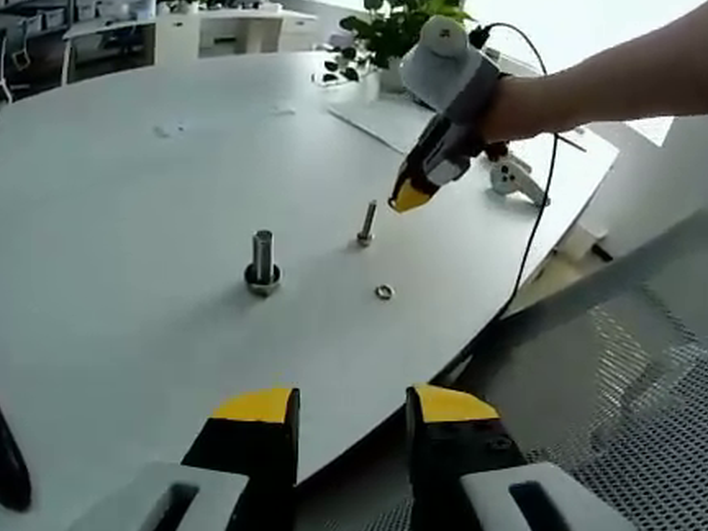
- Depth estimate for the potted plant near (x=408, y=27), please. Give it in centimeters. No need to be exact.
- 81 centimetres.
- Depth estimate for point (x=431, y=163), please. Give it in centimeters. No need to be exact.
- 31 centimetres.
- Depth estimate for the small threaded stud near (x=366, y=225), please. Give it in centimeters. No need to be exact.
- 41 centimetres.
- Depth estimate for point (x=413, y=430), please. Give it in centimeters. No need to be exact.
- 10 centimetres.
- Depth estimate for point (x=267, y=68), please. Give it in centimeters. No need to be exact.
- 97 centimetres.
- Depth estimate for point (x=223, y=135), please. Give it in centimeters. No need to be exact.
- 57 centimetres.
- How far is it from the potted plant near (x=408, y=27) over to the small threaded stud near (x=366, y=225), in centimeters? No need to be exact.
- 76 centimetres.
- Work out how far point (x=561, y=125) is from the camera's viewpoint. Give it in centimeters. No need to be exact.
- 24 centimetres.
